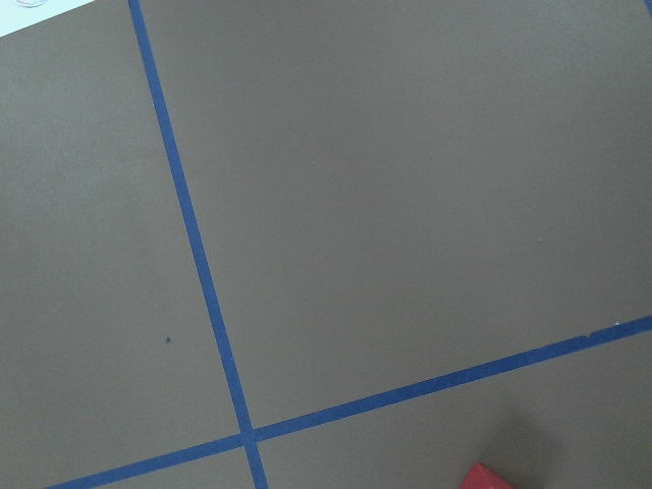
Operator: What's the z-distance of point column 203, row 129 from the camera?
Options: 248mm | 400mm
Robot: 400mm
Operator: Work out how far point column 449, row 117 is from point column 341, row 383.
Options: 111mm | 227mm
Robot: 227mm
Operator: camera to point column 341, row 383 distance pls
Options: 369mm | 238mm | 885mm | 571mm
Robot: 369mm
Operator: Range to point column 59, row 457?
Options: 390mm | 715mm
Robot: 390mm
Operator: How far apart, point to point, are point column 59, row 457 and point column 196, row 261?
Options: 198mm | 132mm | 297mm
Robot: 198mm
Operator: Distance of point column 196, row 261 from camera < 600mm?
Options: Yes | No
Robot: Yes
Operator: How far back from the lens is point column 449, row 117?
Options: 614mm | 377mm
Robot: 377mm
